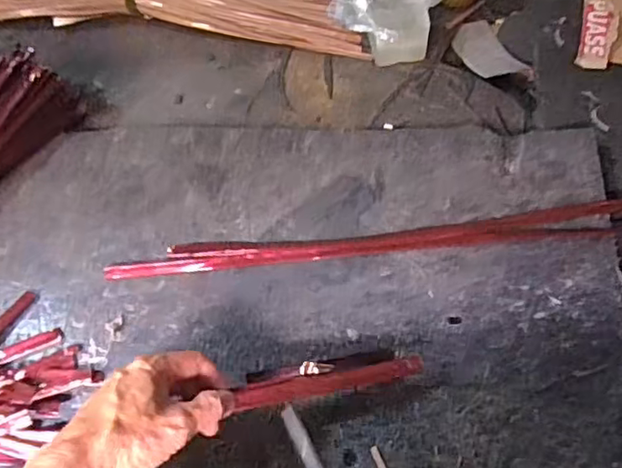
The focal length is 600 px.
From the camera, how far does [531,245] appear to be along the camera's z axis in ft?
1.832

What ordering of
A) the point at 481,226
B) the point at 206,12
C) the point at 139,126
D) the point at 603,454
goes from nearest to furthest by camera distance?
the point at 603,454 < the point at 481,226 < the point at 139,126 < the point at 206,12

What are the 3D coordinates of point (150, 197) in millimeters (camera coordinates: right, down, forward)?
(-158, -36, 594)

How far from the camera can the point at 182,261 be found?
570 mm

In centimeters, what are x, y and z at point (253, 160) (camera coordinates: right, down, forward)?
(-5.8, -7.5, 60.4)

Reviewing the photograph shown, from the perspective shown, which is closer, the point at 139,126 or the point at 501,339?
the point at 501,339

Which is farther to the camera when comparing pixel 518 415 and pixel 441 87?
pixel 441 87

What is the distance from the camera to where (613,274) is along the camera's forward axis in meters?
0.538

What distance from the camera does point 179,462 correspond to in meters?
0.499

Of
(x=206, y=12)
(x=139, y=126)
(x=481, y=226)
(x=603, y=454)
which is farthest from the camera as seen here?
(x=206, y=12)

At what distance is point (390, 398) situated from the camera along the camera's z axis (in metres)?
0.514

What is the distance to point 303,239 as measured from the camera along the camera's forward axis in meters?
0.581

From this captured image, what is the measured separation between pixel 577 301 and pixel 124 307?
1.354 ft

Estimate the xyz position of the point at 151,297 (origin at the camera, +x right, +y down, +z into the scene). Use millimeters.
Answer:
(-148, 59, 558)

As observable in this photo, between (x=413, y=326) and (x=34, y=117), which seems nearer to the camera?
(x=413, y=326)

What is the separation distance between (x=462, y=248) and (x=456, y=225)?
0.081 feet

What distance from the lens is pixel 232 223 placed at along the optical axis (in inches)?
23.00

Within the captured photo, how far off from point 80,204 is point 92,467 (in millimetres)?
307

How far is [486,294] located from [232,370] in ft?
0.788

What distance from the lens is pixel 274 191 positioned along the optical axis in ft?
1.946

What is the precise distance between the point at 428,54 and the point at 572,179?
0.226m

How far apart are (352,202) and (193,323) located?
0.191 metres

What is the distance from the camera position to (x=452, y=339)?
53.0 centimetres
